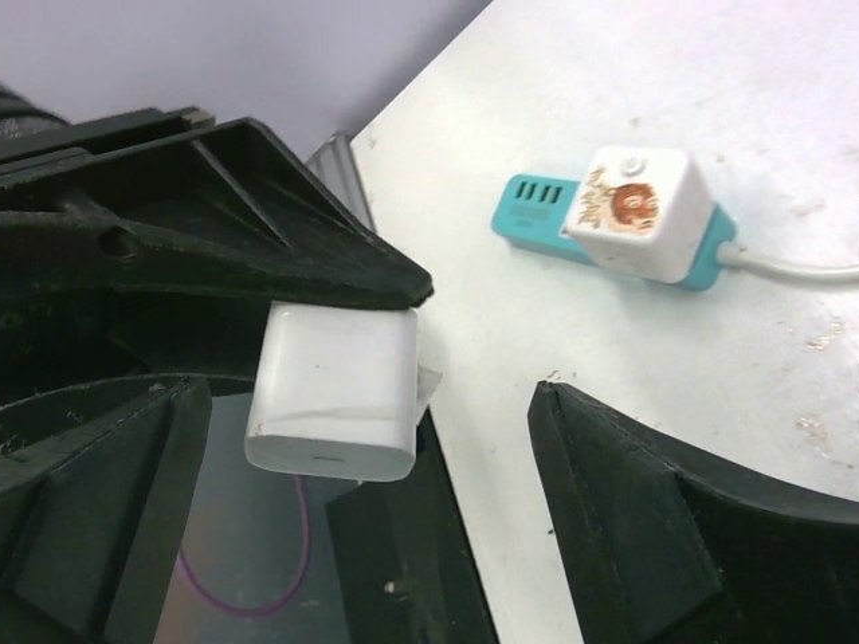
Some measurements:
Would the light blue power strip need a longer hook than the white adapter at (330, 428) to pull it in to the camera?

yes

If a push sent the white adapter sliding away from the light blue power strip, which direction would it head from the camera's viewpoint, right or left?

left

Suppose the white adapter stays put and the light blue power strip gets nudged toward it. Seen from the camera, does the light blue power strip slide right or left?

left

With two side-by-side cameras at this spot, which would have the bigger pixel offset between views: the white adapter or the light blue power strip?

the white adapter

